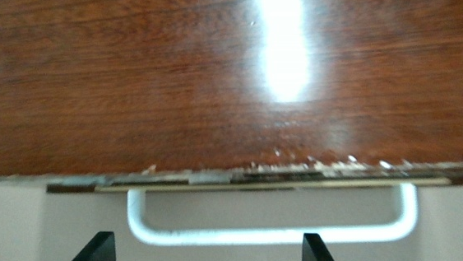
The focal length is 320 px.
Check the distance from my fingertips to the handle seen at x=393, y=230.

The handle seen at x=393, y=230 is 246 millimetres away.

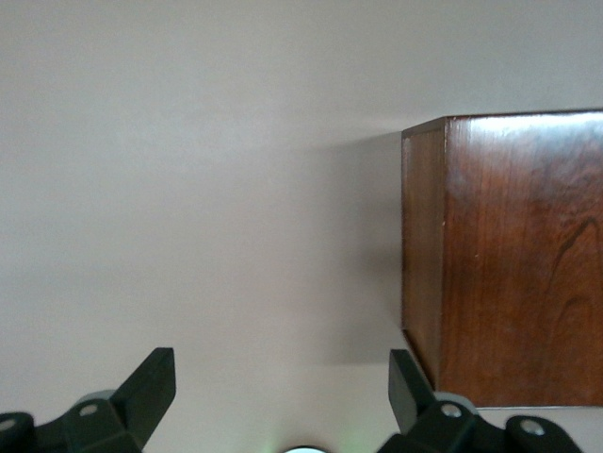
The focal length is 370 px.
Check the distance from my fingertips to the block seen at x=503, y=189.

The block seen at x=503, y=189 is 331 millimetres away.

